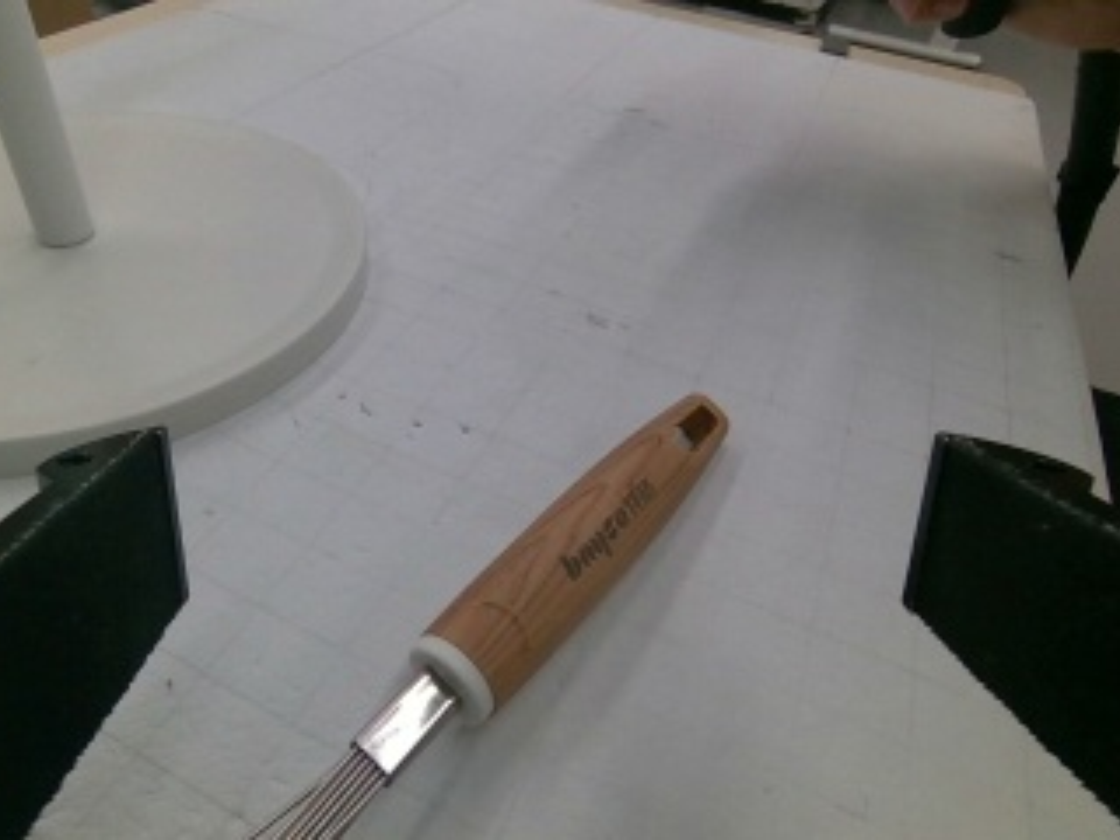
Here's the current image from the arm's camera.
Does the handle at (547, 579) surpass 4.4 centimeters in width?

No.

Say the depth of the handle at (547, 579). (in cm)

16.4

